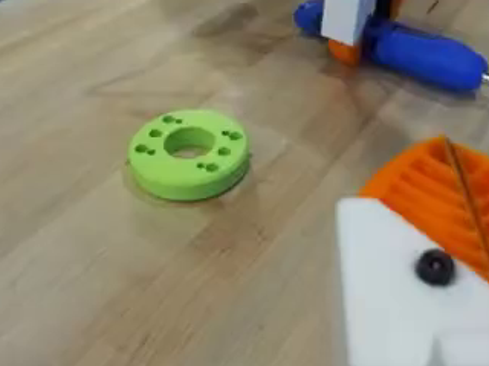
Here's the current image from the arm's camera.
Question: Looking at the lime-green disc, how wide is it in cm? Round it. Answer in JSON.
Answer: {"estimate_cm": 9}

